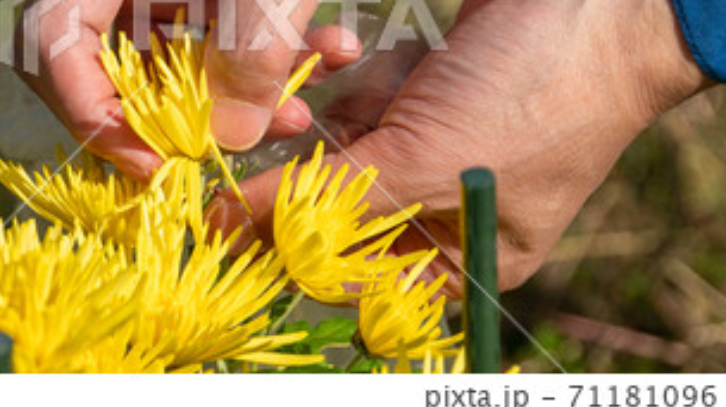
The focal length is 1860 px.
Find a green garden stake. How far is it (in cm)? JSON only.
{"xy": [479, 272], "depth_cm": 53.6}
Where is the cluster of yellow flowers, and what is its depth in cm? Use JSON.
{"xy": [155, 258], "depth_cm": 59.2}
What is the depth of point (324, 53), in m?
0.795
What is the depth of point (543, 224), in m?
0.831
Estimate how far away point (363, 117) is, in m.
0.851
